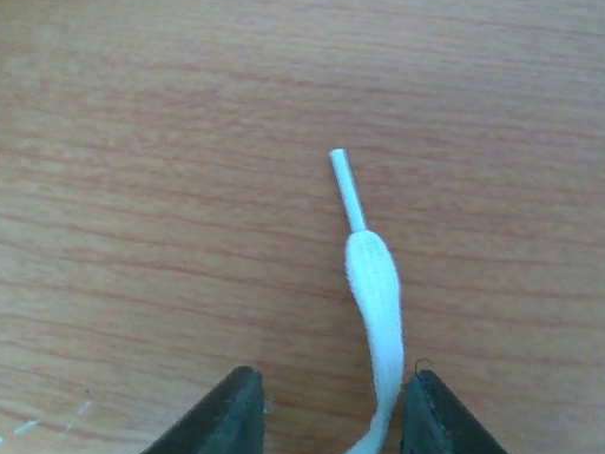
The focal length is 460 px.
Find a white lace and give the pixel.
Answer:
(376, 303)

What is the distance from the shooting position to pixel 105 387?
10.4cm

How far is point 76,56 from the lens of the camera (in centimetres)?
10.8

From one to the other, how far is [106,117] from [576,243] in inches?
4.21

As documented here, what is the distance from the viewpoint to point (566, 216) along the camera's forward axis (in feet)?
0.312

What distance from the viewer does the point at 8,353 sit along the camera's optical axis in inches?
4.19

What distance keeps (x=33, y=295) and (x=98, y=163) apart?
0.033m

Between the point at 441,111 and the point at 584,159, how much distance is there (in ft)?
0.106

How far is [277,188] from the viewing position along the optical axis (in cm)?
10.2

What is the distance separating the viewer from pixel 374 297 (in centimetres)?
9.5

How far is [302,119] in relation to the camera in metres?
0.102

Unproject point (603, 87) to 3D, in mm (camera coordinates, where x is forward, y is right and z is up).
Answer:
(96, 65, 30)

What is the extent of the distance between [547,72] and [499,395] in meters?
0.071

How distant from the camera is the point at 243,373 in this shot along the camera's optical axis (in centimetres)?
9.0

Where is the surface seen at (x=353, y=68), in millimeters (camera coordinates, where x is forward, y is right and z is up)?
(101, 11, 35)
